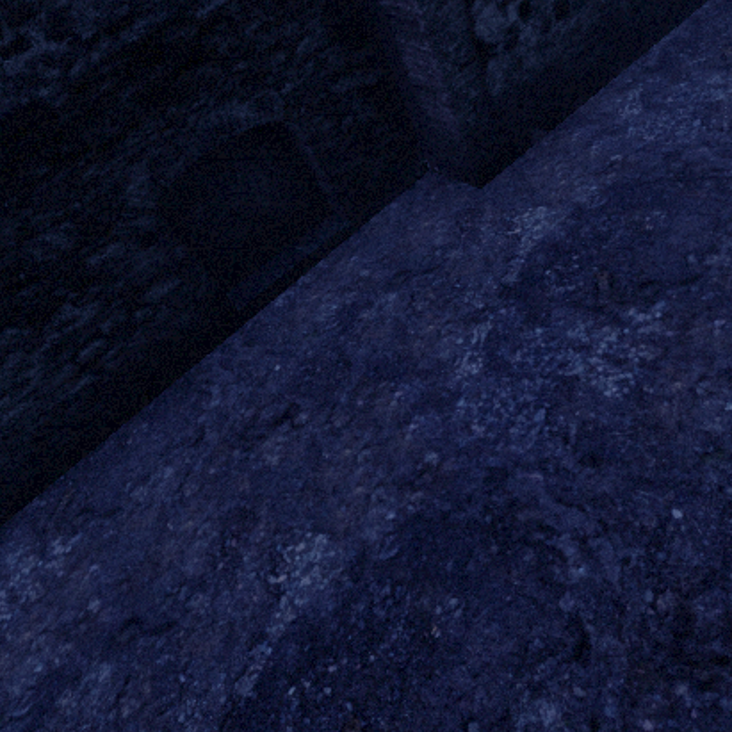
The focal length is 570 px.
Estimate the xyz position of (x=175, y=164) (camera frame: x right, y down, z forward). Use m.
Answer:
(-1.47, -1.60, 4.68)

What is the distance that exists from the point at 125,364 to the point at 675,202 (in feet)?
15.8

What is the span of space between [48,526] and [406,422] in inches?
122

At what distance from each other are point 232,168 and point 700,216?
4033 millimetres

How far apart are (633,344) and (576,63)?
340 cm

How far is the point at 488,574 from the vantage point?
10.4 feet

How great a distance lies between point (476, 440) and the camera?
3723 mm

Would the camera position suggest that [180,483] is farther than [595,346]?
Yes

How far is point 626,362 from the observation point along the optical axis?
3.58 metres

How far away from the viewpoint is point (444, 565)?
3305 mm

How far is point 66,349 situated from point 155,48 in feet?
7.88

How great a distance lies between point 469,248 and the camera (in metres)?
4.99

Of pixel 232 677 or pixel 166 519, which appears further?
pixel 166 519

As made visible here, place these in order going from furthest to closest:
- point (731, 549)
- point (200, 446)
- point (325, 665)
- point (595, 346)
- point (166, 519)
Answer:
1. point (200, 446)
2. point (166, 519)
3. point (595, 346)
4. point (325, 665)
5. point (731, 549)

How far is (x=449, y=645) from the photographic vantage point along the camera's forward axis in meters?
3.02

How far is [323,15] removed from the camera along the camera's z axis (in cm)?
475

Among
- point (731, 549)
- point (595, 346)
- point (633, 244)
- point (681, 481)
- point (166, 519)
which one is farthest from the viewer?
point (166, 519)

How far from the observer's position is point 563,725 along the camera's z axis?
2582mm

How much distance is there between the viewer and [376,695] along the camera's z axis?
9.98 ft

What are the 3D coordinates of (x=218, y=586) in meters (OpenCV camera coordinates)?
(-0.93, 1.43, 3.91)

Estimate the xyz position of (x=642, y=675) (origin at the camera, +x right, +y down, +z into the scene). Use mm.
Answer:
(1285, 1432, 2548)

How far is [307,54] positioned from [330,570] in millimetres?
4091

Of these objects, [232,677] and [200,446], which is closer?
[232,677]
